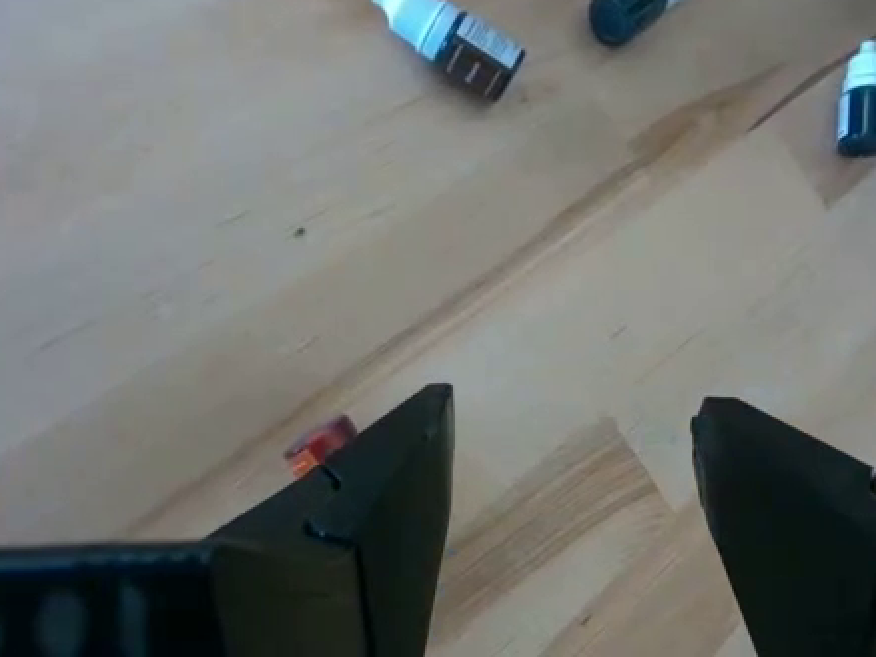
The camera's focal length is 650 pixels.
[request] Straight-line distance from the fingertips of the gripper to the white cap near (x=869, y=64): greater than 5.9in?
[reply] yes
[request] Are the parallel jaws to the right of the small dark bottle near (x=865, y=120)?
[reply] no
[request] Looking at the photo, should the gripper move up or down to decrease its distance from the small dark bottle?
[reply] up
